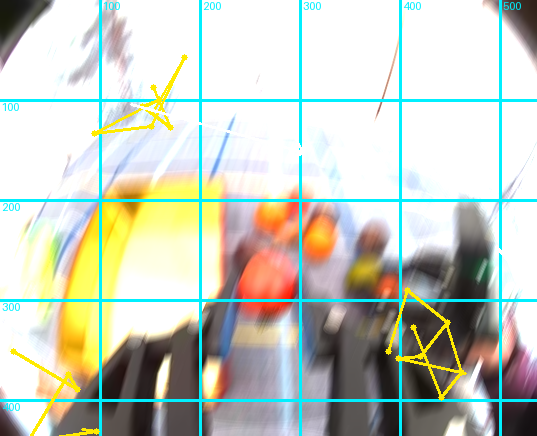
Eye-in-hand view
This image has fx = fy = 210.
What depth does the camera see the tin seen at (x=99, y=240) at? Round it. 0.21 metres
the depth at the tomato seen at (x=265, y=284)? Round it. 0.10 metres
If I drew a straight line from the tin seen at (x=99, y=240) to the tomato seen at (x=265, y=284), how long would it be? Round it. 0.25 metres
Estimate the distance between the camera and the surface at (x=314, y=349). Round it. 0.07 metres
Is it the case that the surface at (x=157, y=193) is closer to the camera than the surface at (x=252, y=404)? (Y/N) N
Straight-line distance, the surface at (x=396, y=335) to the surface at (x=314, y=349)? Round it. 0.03 metres
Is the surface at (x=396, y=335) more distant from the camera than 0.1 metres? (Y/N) N
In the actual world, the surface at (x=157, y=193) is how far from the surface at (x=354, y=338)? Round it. 0.27 metres
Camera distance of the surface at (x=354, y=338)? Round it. 0.06 metres
